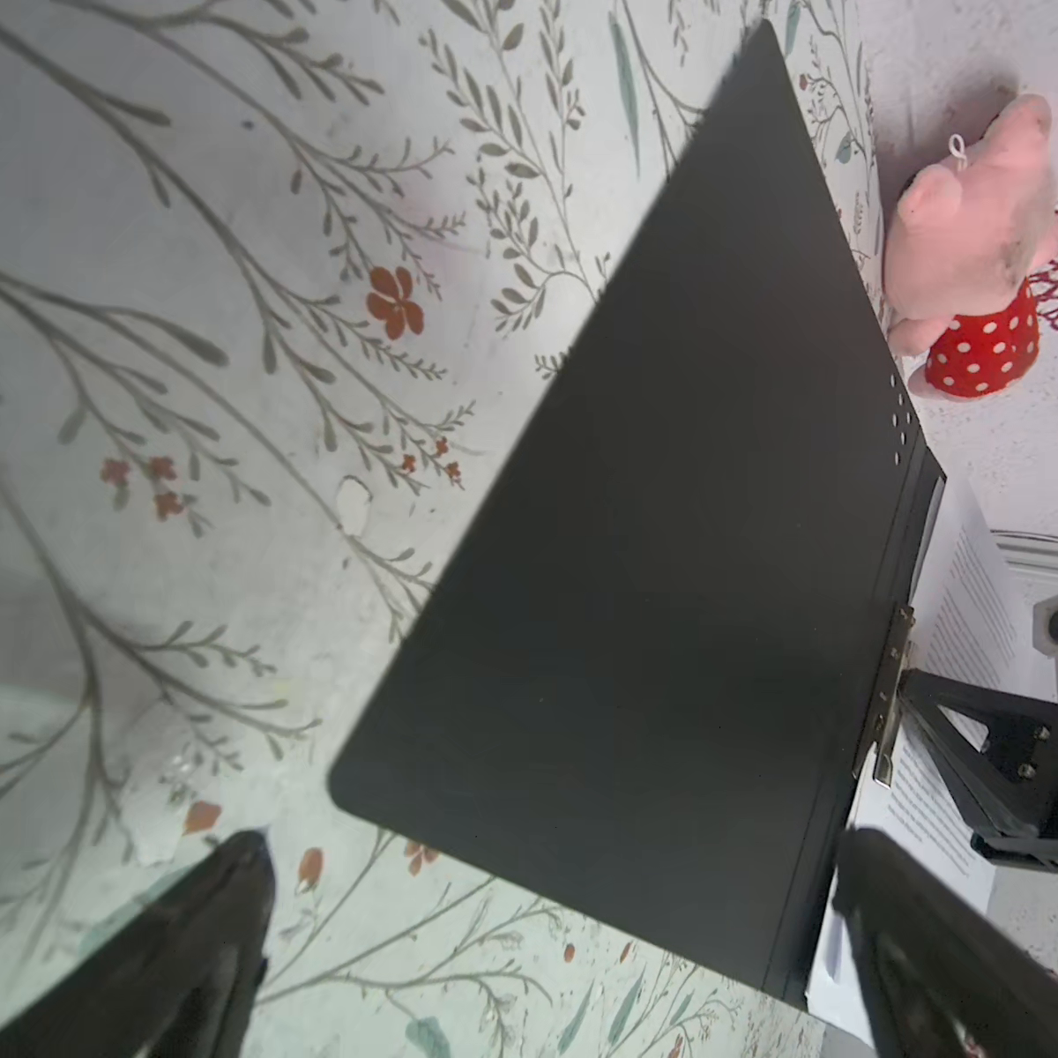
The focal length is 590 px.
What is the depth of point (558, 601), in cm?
18.3
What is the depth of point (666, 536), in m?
0.23
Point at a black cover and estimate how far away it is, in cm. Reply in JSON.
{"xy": [610, 729], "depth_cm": 21.3}
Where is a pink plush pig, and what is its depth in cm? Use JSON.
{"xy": [975, 229], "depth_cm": 38.5}
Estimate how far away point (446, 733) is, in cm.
15.5
